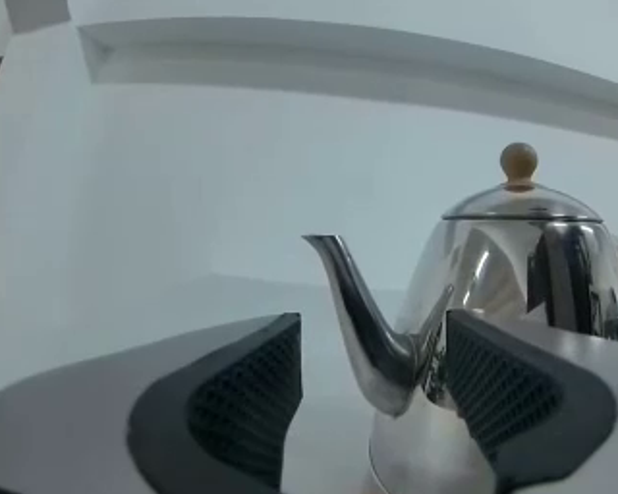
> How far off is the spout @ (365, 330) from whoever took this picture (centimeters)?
13.5 centimeters
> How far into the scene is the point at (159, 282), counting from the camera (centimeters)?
90.2 centimeters
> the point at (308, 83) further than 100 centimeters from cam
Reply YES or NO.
NO
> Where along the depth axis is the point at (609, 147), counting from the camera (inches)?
26.9 inches
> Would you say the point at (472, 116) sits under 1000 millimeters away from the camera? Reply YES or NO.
YES
